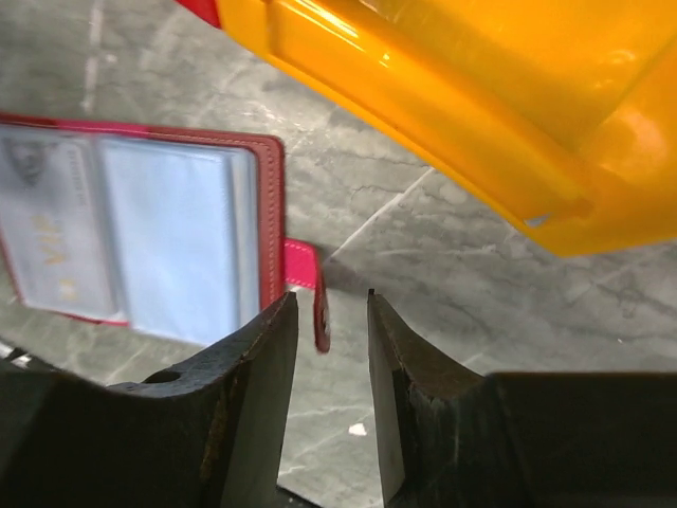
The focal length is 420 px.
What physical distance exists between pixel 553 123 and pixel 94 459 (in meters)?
0.145

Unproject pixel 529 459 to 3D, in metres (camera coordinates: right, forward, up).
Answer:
(0.013, 0.030, -0.015)

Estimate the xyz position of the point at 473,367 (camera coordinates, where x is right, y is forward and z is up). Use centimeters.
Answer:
(5.6, 18.3, -5.1)

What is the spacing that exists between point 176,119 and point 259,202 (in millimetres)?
48

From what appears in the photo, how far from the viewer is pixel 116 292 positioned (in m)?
0.204

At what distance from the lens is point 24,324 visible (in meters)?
0.245

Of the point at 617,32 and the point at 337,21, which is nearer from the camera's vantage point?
the point at 337,21

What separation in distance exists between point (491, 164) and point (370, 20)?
4.7cm

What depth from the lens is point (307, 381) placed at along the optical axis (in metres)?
0.210

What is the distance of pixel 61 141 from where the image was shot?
177 mm

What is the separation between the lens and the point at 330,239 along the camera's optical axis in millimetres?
174

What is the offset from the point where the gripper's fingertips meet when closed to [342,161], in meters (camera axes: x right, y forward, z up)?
(0.004, 0.010, 0.053)

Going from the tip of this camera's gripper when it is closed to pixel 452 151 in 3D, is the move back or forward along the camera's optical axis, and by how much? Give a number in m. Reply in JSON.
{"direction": "back", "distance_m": 0.037}

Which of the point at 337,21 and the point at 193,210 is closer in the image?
the point at 337,21

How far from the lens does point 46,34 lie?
16.6cm

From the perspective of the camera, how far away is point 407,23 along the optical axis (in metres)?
0.133

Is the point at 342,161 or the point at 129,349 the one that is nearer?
the point at 342,161

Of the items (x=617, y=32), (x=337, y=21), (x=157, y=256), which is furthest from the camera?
(x=157, y=256)

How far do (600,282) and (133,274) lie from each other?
0.654 ft

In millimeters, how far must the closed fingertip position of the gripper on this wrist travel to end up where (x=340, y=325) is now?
44

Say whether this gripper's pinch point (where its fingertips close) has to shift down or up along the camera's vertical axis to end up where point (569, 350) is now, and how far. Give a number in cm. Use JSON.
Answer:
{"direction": "down", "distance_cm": 2.2}

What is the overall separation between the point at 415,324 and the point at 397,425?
11.6 cm

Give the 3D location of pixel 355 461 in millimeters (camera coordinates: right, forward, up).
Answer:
(5, 226, -115)

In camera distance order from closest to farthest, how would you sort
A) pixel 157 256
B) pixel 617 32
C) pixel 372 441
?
pixel 617 32, pixel 157 256, pixel 372 441

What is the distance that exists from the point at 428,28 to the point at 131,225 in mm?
145

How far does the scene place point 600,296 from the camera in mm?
157

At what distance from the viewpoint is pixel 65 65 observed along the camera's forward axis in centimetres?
17.0
